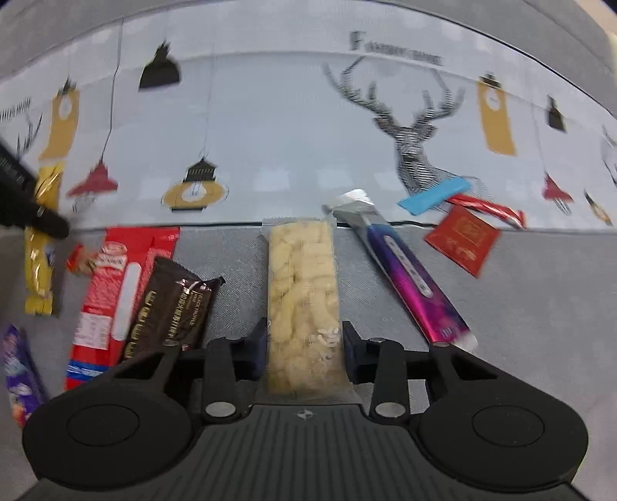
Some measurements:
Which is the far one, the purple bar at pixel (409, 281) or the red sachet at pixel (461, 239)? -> The red sachet is deeper.
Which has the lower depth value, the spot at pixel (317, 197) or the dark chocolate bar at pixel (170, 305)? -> Should be the dark chocolate bar at pixel (170, 305).
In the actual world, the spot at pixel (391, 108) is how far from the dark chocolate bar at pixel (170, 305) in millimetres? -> It comes to 302 mm.
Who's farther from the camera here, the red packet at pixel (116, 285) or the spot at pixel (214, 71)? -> The spot at pixel (214, 71) is the farther one.
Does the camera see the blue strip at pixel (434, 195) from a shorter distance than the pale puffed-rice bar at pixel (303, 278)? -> no
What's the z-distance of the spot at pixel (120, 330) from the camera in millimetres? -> I'd estimate 148 mm.
